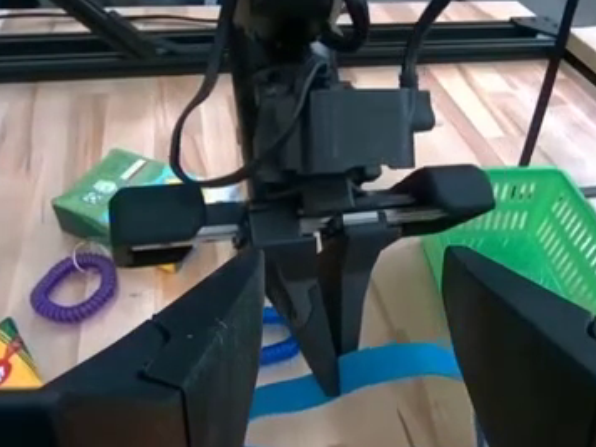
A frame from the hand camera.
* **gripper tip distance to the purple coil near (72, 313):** 280 mm
